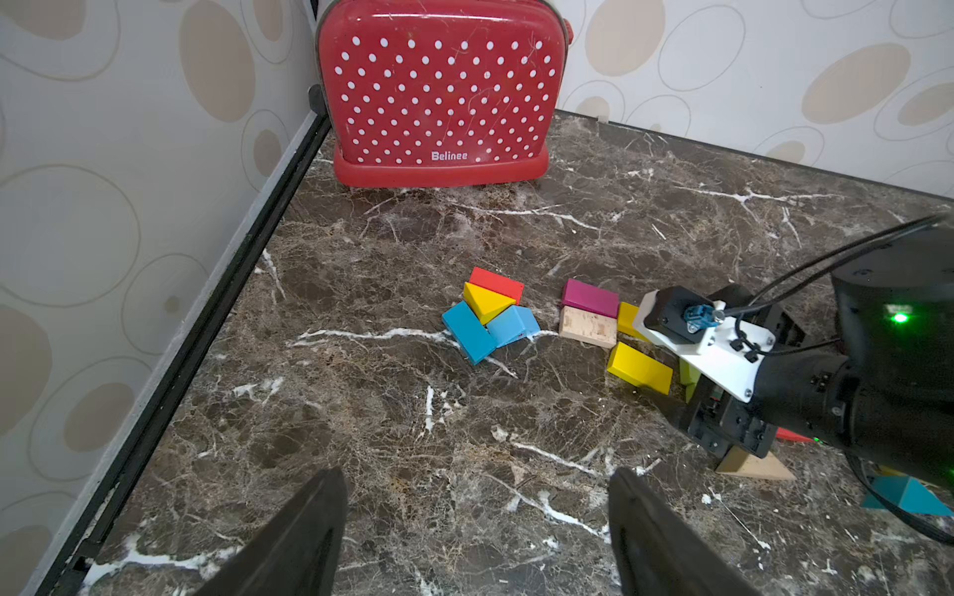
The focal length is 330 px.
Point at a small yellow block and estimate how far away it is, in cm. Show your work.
Location: (634, 367)
Opposite edges: (610, 354), (670, 385)
Span in the image = √((670 − 610)² + (385 − 354)²) = 68 px
True span ≈ 6.6 cm
Distance from the camera = focal length × true span / span in the image = 330 × 6.6 / 68 = 32.0 cm
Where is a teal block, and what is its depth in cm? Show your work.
Location: (465, 328)
Opposite edges: (452, 307), (486, 356)
Span in the image = √((486 − 452)² + (356 − 307)²) = 60 px
True span ≈ 6.1 cm
Distance from the camera = focal length × true span / span in the image = 330 × 6.1 / 60 = 33.5 cm
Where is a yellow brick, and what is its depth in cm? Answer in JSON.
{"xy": [621, 319], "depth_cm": 37.1}
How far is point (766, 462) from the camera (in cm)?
30.4
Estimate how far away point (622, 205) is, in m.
0.465
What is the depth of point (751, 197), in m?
0.495
